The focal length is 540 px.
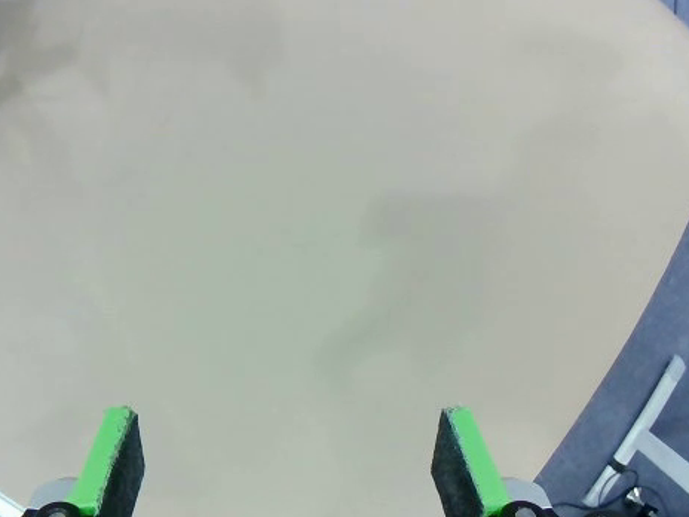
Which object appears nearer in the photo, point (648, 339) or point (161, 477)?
point (161, 477)

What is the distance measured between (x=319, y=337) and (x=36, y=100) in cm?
25.9

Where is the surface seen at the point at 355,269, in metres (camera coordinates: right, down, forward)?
(0.007, 0.007, 0.351)

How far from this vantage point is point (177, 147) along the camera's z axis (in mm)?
330

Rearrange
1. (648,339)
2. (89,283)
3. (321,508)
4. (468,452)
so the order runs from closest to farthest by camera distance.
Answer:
(468,452)
(89,283)
(321,508)
(648,339)

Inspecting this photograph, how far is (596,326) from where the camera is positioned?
374 millimetres

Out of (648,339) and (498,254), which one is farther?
(648,339)

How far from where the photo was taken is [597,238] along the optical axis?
367mm

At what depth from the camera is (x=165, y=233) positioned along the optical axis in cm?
33.5

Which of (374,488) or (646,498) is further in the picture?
(646,498)

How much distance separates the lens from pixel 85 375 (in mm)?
339

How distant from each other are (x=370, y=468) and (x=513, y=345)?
13.7cm

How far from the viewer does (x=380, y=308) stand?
1.166ft

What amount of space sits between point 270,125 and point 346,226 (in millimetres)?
82

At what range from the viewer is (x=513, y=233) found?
0.359m

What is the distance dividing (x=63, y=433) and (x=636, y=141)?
19.14 inches

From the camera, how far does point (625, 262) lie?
1.221 feet

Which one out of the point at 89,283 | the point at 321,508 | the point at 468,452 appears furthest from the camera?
the point at 321,508

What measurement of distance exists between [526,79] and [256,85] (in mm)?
186

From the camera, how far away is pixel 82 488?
90 mm

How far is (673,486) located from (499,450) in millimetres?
1582

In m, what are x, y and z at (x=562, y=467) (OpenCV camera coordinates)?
(0.655, 0.600, 1.405)

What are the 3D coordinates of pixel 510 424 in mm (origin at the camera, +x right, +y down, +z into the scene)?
(127, 122, 376)
